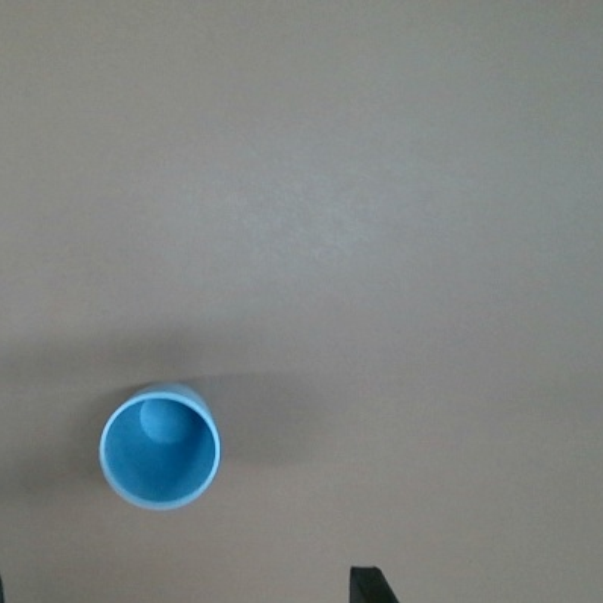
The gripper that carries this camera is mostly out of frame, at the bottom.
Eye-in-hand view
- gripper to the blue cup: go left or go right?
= left
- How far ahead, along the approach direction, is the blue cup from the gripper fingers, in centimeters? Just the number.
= 30.3
